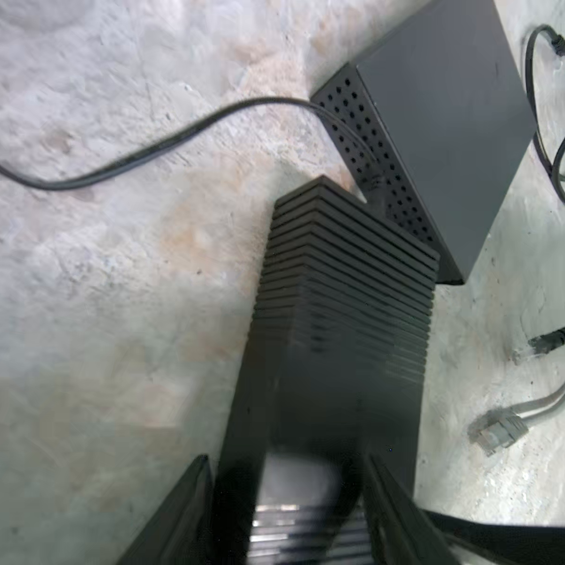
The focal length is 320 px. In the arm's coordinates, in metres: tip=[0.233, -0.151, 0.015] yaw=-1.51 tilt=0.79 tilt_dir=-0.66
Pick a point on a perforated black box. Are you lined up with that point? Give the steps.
Perforated black box: at (429, 95)
Spot straight below the gripper: (286, 473)
Error right in the image ≈ 0.077 m
Error up in the image ≈ 0.139 m
Image right, in the arm's axes = (cos(yaw), sin(yaw)) = (cos(-1.51), sin(-1.51)) = (0.061, -0.998)
Image up, in the arm's axes = (-sin(yaw), cos(yaw)) = (0.998, 0.061)
Move = error right × image right + error up × image up = 0.077 × (0.061, -0.998) + 0.139 × (0.998, 0.061) = (0.143, -0.068) m
Target = tip + move = (0.233, -0.151) + (0.143, -0.068) = (0.376, -0.219) m
Distance to move = √(0.143² + (-0.068)²) = 0.158 m
Lined up (within 0.02 m)? 0.158 ≥ 0.02, so no
